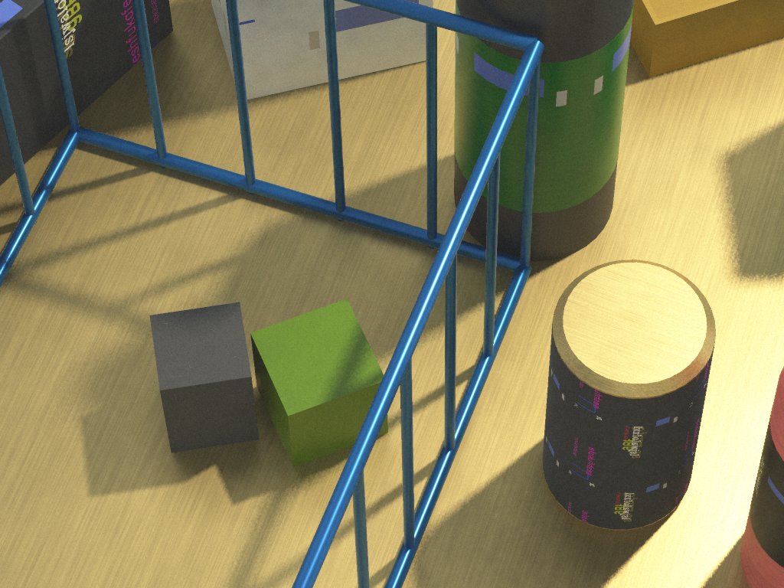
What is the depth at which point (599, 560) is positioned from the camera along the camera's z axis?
3.571 ft

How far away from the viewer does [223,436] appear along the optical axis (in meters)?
1.117

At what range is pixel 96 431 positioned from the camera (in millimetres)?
1127

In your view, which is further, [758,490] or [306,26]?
[306,26]

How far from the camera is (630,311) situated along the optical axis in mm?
1013

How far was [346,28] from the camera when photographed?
3.941 feet

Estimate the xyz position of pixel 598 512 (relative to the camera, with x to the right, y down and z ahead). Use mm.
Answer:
(89, 94, 1081)

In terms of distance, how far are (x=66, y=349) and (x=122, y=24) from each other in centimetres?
16.7

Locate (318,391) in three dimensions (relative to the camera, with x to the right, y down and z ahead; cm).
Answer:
(-3.2, 4.2, 108.4)

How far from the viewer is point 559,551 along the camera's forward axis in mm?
1091

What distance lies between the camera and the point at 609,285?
1.020 meters

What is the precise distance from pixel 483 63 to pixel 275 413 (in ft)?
0.597

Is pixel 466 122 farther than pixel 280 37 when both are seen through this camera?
No

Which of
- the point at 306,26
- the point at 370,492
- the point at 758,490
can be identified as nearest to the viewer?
the point at 758,490

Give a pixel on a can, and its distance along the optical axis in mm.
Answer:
[625, 393], 996 mm

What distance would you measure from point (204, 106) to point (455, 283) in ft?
0.888

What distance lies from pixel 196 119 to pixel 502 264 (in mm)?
173

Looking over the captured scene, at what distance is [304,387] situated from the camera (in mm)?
1085
